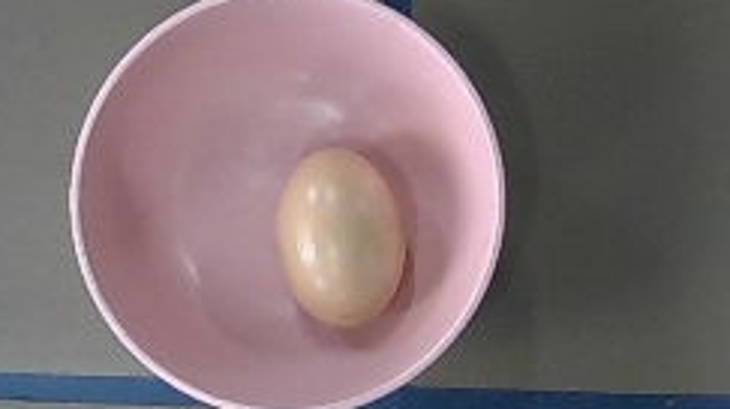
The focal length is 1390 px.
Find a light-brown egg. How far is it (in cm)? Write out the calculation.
Pixel: (340, 227)
Edge pixels: (340, 148), (340, 326)
Size in the image = 326 - 148 = 178 px
Real size: about 5.8 cm
Depth = focal length * real size / size in the image = 1390 * 5.8 / 178 = 45.3 cm
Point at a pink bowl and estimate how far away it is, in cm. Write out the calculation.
Pixel: (259, 76)
Edge pixels: (70, 201), (503, 201)
Size in the image = 503 - 70 = 433 px
Real size: about 13.4 cm
Depth = focal length * real size / size in the image = 1390 * 13.4 / 433 = 43.0 cm
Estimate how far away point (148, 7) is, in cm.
48.5
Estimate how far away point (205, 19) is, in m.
0.434
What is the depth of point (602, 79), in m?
0.482
